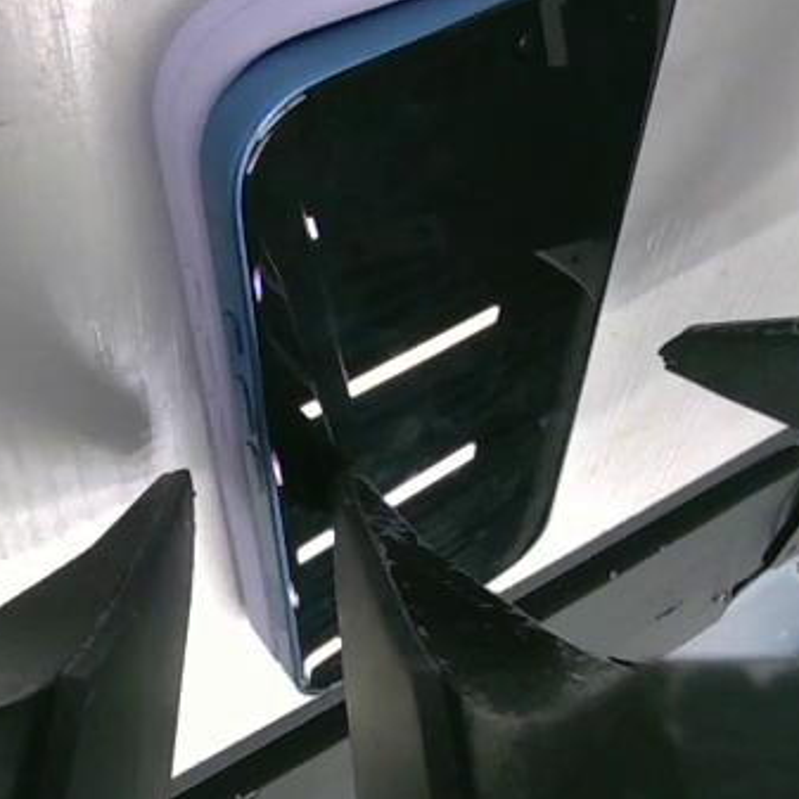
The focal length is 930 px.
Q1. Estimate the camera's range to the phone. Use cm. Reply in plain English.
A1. From where the picture was taken, the phone is about 11.8 cm away.

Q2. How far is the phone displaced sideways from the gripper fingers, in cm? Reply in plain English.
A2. Compared with the fingertips, the phone sits off to the side by 1.9 cm to the right.

